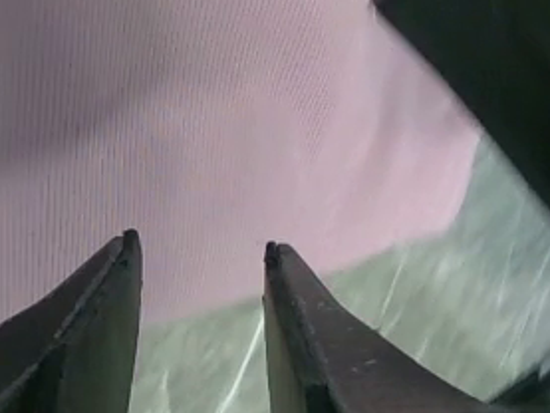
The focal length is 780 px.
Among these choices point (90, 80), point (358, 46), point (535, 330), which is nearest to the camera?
point (90, 80)

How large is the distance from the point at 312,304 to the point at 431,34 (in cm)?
11.1

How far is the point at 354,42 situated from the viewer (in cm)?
22.7

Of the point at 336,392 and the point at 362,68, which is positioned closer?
the point at 336,392

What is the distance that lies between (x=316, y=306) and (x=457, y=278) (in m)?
0.283

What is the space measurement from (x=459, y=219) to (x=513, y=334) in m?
0.135

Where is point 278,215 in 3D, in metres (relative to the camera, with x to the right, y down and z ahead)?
(0.001, 0.002, 0.242)

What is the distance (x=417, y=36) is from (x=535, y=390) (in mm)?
375

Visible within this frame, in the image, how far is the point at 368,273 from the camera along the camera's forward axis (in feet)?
1.063

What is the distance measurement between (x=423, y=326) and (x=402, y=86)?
0.523ft

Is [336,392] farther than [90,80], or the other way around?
[90,80]

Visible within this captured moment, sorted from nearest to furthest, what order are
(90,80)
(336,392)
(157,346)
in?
(336,392) < (90,80) < (157,346)

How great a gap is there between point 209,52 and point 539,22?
82mm

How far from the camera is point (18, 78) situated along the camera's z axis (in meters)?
0.179

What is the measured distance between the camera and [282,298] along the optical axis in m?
0.112

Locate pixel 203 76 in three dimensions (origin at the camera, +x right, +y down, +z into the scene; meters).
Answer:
(-0.019, -0.035, 0.206)

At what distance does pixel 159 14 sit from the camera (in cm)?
19.2

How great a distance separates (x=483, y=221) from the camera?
370 mm

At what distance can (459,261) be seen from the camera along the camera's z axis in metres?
0.374

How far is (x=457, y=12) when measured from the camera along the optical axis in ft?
0.633

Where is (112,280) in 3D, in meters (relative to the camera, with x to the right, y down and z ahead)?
(-0.025, 0.011, 0.118)

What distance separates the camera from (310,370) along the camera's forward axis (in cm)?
8.7

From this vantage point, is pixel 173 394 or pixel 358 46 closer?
pixel 358 46
